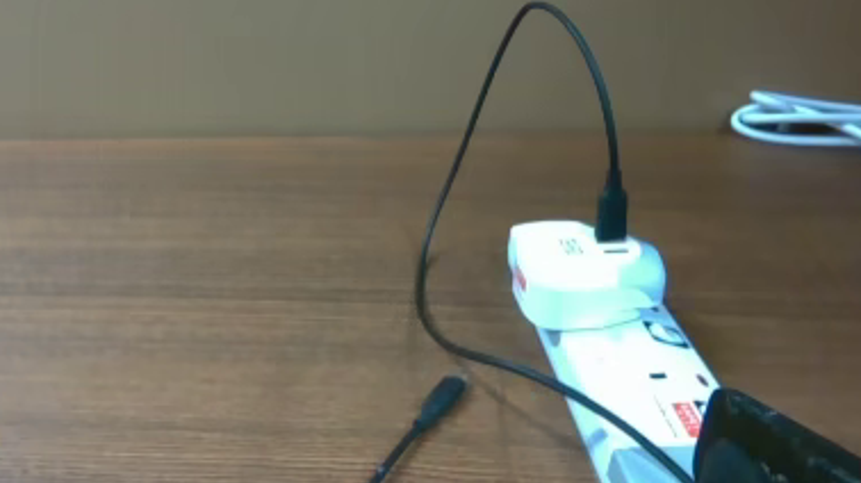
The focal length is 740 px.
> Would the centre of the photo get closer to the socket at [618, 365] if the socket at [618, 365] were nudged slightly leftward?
yes
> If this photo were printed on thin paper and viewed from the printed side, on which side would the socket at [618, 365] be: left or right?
right
